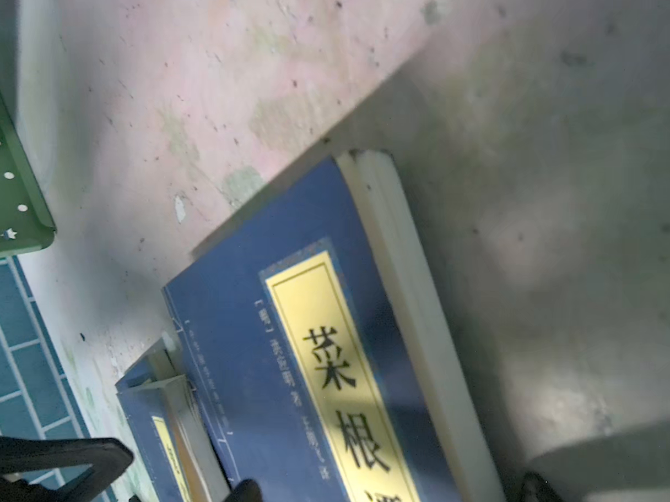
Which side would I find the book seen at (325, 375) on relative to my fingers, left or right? left
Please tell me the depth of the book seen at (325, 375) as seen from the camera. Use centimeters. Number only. 9.4
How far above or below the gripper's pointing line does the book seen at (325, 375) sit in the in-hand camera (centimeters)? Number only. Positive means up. 2.6
